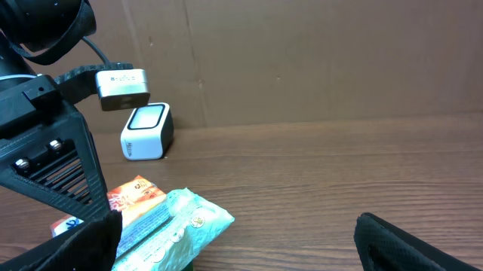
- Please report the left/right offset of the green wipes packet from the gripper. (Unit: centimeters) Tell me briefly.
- Roughly 5.3 cm left.
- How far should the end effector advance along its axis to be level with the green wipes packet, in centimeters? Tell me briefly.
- About 5.6 cm along the axis.
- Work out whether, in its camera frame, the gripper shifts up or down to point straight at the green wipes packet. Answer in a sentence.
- Camera frame says down.
